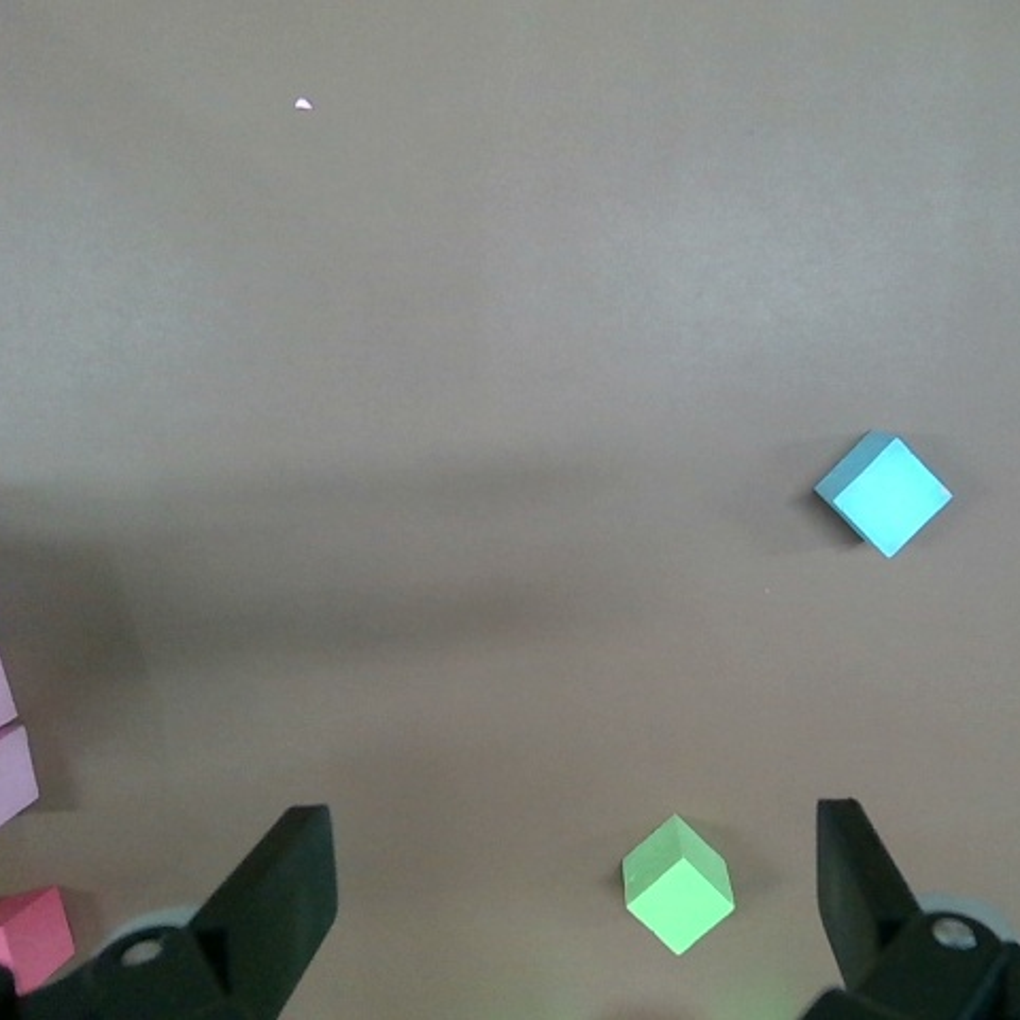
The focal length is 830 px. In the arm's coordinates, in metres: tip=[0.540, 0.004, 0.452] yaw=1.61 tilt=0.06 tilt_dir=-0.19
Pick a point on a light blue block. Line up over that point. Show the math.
Light blue block: pixel (885, 489)
Spot straight below the gripper: (619, 484)
Offset right in the image: about 0.181 m
Offset up in the image: about 0.001 m
Image right, in the arm's axes = (cos(yaw), sin(yaw)) = (cos(1.61), sin(1.61)) = (-0.039, 0.999)
Image up, in the arm's axes = (-sin(yaw), cos(yaw)) = (-0.999, -0.039)
Move = offset right * image right + offset up * image up = 0.181 * (-0.039, 0.999) + 0.001 * (-0.999, -0.039) = (-0.008, 0.181) m
Goal = tip + move = (0.540, 0.004) + (-0.008, 0.181) = (0.532, 0.185) m
Length of the move = sqrt((-0.008)^2 + 0.181^2) = 0.181 m
Already lined up (within 0.02 m)? 0.181 >= 0.02, so no
